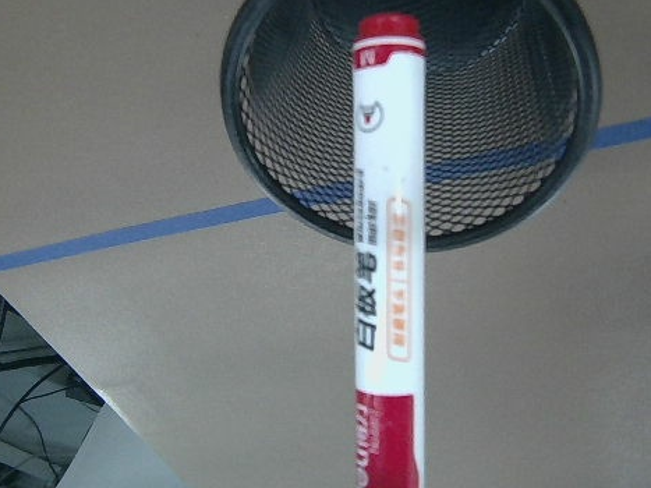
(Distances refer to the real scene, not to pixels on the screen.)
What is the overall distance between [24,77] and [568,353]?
30.6 centimetres

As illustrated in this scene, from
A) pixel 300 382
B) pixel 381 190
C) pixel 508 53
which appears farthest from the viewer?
pixel 300 382

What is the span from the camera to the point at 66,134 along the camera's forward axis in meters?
0.30

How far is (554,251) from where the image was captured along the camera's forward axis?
0.31m

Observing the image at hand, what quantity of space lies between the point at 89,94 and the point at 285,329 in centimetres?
16.4

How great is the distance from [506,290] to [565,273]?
0.03m

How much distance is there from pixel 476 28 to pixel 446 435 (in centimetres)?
29.4

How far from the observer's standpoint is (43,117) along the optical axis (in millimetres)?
295

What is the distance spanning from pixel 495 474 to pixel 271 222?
0.865 ft

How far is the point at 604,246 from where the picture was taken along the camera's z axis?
0.30 metres

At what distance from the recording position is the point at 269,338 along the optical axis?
1.239 ft

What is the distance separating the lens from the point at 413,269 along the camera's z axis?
118 millimetres

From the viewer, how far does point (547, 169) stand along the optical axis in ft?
0.56

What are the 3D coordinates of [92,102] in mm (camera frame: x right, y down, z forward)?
(-102, -62, 285)

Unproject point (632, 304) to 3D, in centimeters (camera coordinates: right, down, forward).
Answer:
(15.6, 3.1, 32.5)

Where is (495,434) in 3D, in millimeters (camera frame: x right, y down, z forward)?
(110, 123, 420)

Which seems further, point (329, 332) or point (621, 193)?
point (329, 332)

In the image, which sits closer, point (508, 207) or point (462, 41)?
point (508, 207)

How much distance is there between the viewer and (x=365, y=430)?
123mm

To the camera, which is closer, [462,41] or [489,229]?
[489,229]

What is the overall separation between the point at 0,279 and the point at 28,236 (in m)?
0.05

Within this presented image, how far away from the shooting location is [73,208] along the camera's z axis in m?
0.33

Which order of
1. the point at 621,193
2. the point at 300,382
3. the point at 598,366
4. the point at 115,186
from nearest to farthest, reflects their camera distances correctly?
the point at 621,193, the point at 115,186, the point at 598,366, the point at 300,382
